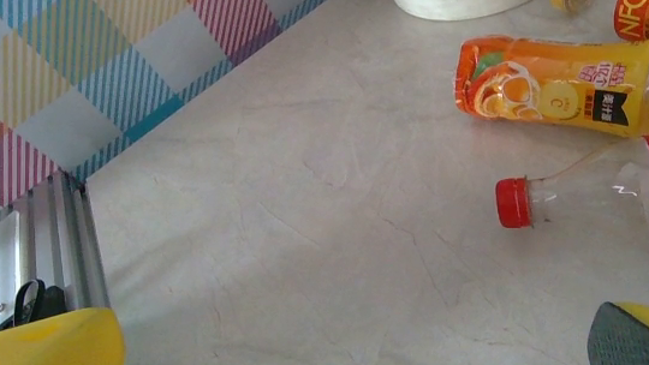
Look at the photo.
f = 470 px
Annotating this image, I draw a line starting at the yellow-orange bottle at 557,89 and ending at the gripper. Does it head right or left? Left
Suppose a check flags an error unless the yellow-orange bottle at 557,89 sits right of the gripper from the camera's view. Would the check pass? Yes
